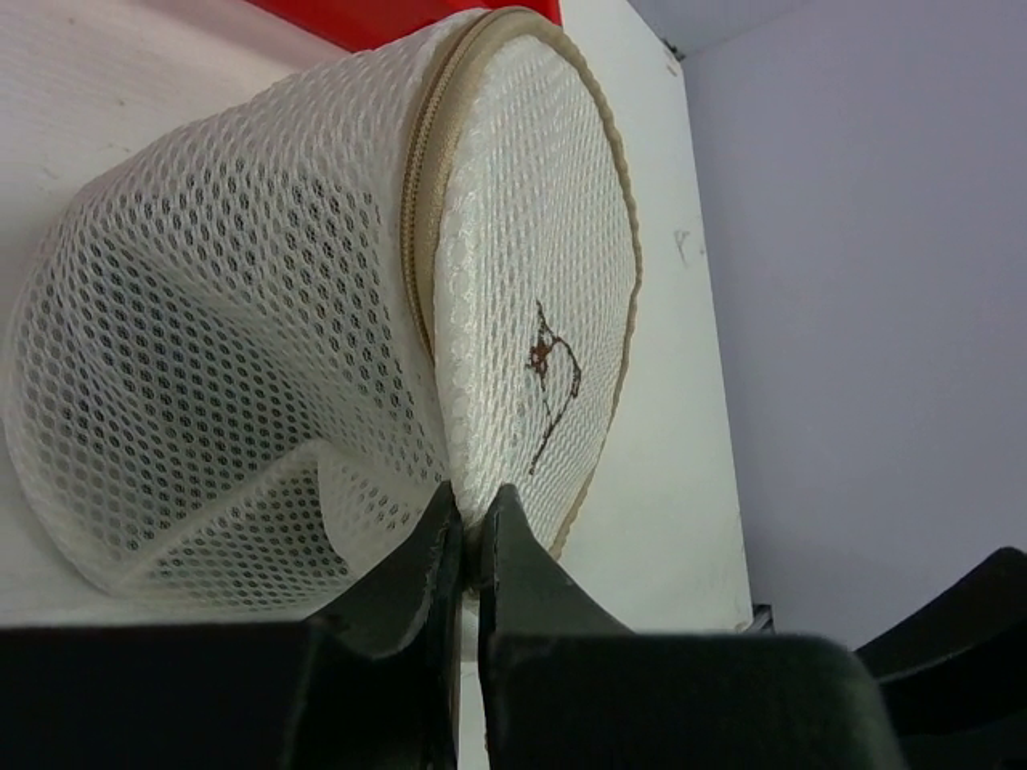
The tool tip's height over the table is 14 centimetres.
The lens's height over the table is 23 centimetres.
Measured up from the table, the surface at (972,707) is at 22 centimetres.
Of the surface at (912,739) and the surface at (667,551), the surface at (667,551) is lower.
